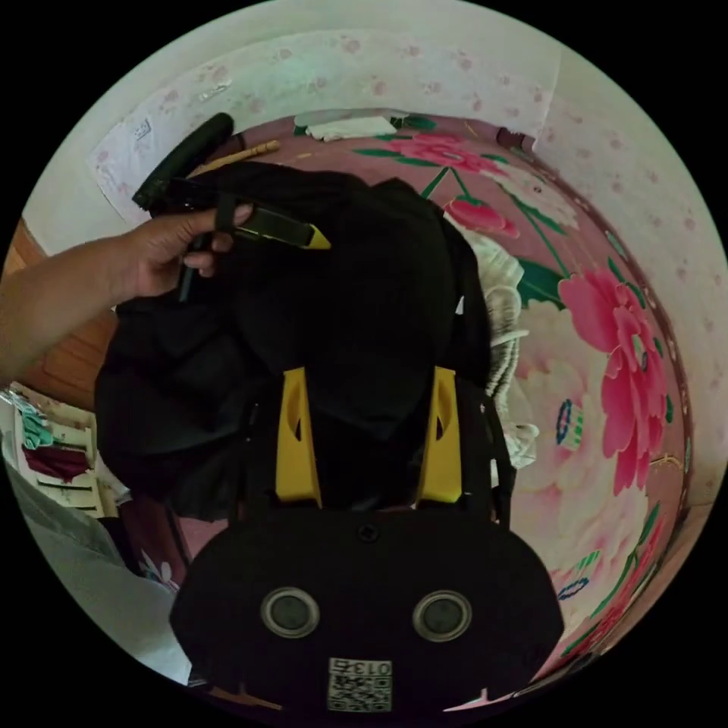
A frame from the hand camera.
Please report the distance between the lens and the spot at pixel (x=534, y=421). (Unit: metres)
around 0.246 m
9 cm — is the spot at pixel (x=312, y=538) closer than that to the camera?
yes
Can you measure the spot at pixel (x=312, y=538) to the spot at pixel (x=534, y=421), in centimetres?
around 32.9 cm
